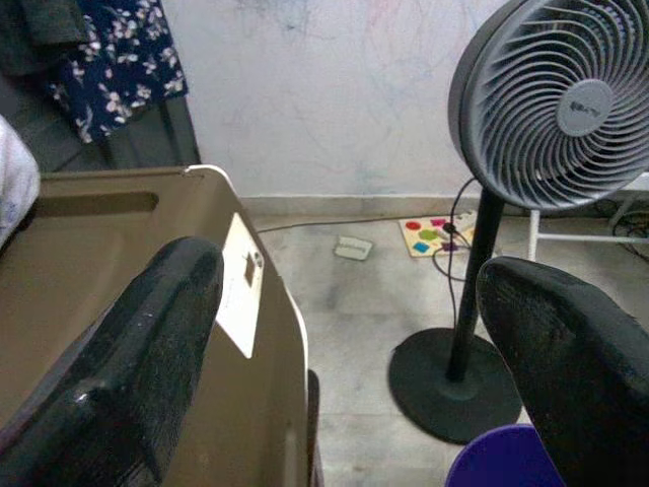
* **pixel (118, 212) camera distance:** 28.5 centimeters
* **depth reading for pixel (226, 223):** 28.9 centimeters
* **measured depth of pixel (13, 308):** 22.7 centimeters
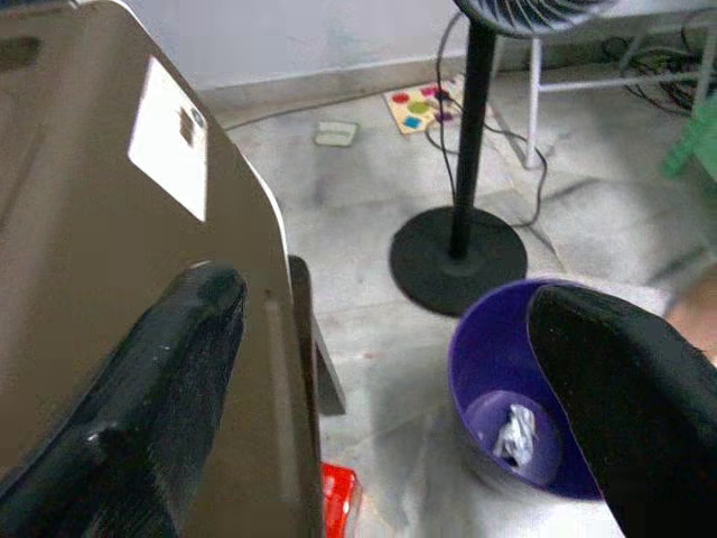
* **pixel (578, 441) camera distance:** 8.6 centimeters
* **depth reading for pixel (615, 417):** 7.3 centimeters
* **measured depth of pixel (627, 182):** 107.6 centimeters
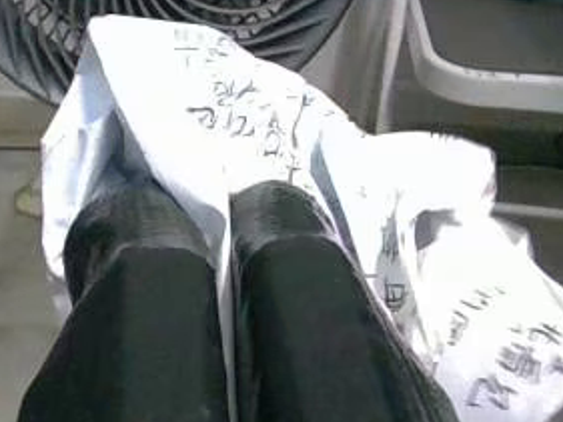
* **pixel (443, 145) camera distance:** 12.5 centimeters
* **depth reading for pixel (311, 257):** 7.7 centimeters
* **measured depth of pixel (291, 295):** 7.2 centimeters
